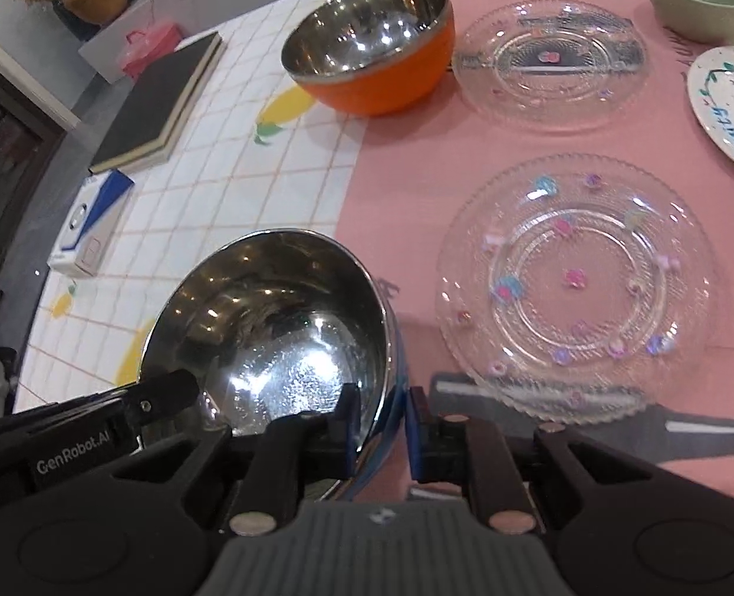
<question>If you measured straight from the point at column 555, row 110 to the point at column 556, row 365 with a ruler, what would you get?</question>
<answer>The direct distance between the point at column 555, row 110 and the point at column 556, row 365 works out to 17 cm.</answer>
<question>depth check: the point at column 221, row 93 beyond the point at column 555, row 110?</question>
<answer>Yes</answer>
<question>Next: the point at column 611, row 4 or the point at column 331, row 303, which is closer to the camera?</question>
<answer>In this photo, of the point at column 611, row 4 and the point at column 331, row 303, the one closer to the camera is the point at column 331, row 303.</answer>
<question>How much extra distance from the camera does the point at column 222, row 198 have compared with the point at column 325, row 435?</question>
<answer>Along the optical axis, the point at column 222, row 198 is offset behind the point at column 325, row 435 by 26 cm.</answer>
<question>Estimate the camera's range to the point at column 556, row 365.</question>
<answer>The camera's distance to the point at column 556, row 365 comes out to 20 cm.</answer>
